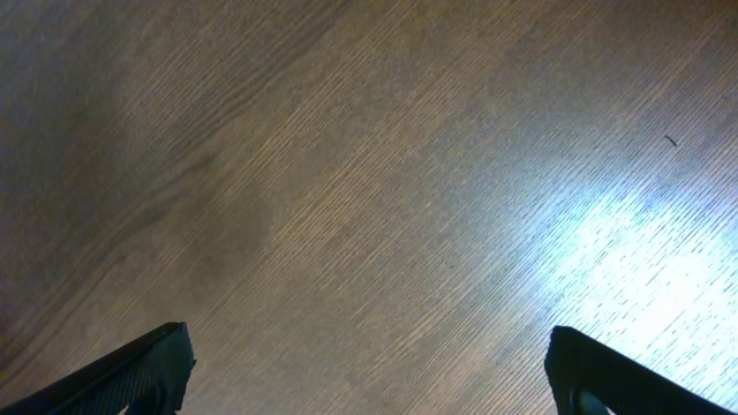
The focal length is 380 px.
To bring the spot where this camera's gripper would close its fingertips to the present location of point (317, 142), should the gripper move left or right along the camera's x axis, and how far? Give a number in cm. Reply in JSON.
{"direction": "left", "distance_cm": 3.3}

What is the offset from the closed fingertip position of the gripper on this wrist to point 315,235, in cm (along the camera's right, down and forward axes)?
(-3.5, -1.4, 16.4)

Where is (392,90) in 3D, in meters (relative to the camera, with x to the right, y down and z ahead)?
(0.018, -0.079, 0.255)

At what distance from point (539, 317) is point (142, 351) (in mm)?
246

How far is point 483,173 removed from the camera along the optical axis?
0.831 ft

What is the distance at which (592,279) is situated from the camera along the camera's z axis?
0.825 ft

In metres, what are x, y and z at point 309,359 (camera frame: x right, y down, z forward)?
(-0.039, 0.107, 0.261)

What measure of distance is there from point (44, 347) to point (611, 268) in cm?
40.5

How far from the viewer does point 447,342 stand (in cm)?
25.7

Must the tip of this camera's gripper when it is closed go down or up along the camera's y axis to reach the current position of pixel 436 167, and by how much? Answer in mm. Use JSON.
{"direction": "up", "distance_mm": 61}

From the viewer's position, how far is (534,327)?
0.833ft

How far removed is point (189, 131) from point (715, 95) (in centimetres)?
35.6

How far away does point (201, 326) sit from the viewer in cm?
26.4

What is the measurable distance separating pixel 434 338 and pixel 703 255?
0.189 metres

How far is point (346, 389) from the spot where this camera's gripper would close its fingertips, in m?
0.191

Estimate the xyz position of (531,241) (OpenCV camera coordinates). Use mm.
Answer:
(112, 24, 253)

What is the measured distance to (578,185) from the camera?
251 millimetres

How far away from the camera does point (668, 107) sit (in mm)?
247

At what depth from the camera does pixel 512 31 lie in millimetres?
250

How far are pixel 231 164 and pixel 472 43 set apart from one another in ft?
0.606

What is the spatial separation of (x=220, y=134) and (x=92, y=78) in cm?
10.2

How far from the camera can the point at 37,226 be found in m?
0.268
